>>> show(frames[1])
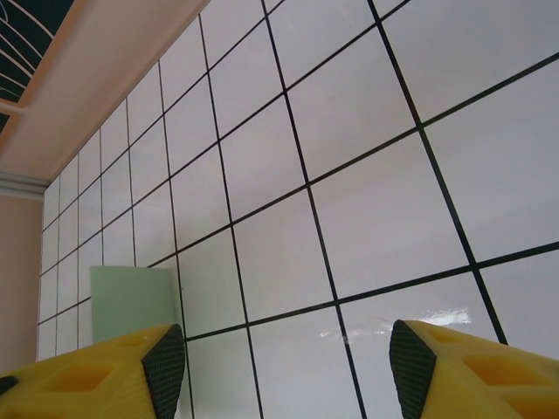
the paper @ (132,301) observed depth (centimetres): 37.5
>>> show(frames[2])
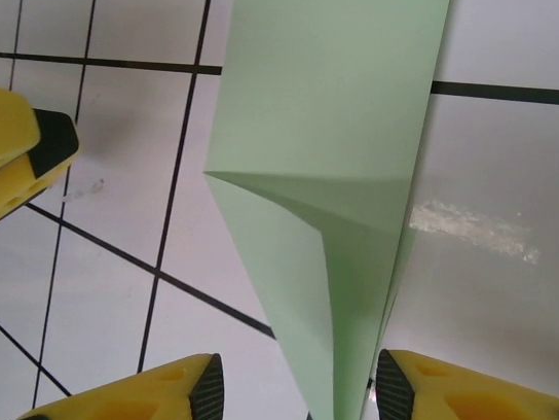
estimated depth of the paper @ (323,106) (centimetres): 15.2
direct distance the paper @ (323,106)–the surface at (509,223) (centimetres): 7.5
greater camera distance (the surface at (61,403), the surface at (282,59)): surface at (282,59)
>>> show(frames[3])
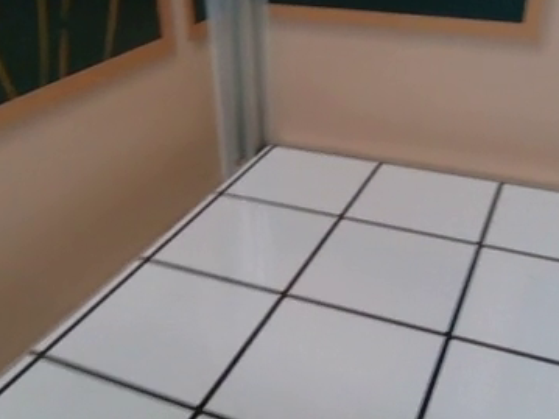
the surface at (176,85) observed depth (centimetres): 50.3
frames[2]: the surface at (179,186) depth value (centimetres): 19.7
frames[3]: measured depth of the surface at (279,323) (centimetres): 34.8
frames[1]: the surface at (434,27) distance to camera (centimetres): 24.2
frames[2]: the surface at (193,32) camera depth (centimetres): 19.4
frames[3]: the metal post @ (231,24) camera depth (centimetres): 54.0
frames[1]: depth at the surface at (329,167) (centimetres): 28.4
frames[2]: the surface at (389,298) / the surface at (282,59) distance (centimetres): 10.1
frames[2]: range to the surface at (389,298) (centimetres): 13.4
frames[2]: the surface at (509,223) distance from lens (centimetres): 11.4
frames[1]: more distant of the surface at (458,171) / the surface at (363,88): surface at (363,88)
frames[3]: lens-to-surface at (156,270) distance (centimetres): 39.9
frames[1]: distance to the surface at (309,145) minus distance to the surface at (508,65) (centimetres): 9.3
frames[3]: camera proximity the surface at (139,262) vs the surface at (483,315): surface at (483,315)
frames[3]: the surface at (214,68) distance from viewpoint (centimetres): 54.9
